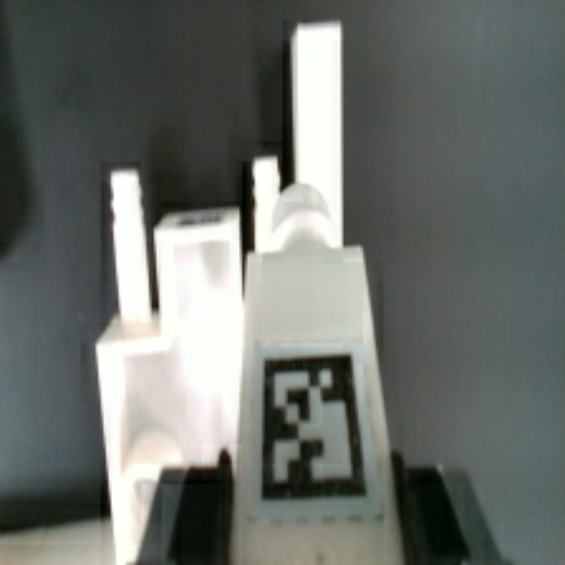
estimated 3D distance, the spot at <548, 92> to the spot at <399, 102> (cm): 8.7
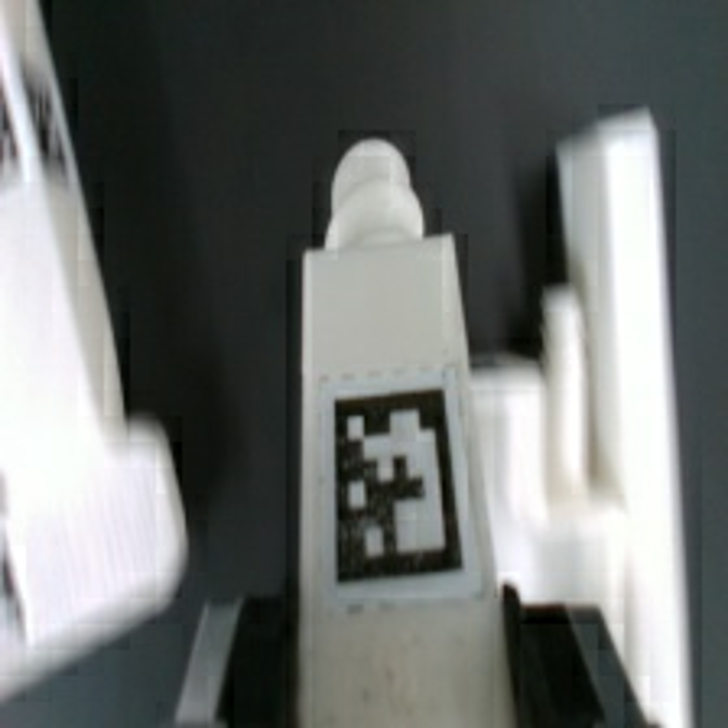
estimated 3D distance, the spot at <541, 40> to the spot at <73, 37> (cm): 18.3
